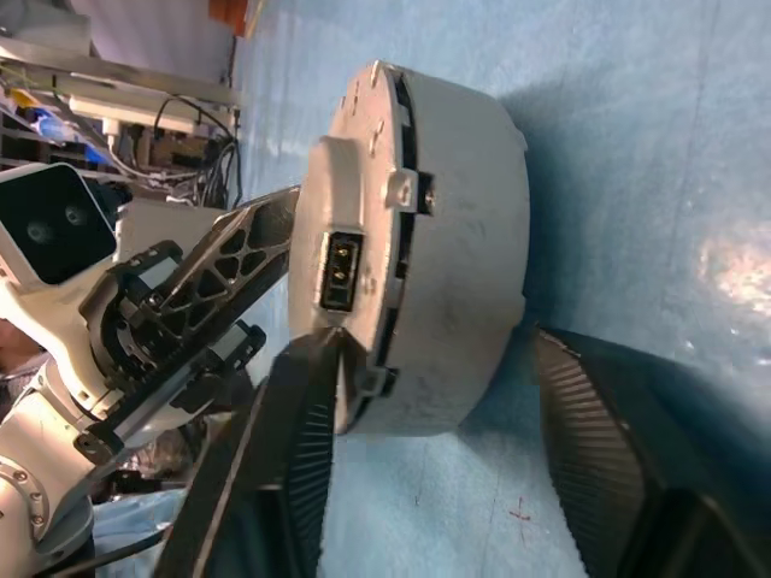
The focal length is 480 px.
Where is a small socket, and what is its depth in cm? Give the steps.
Pixel: (340, 272)
Endpoints: (333, 310), (346, 232)
Span in the image = sqrt((346 - 333)^2 + (310 - 232)^2) = 79 px
Actual span: about 1.7 cm
Distance = focal length * actual span / span in the image = 480 * 1.7 / 79 = 10.3 cm
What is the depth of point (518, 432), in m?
0.11
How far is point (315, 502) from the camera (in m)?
0.07
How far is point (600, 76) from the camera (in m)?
0.10
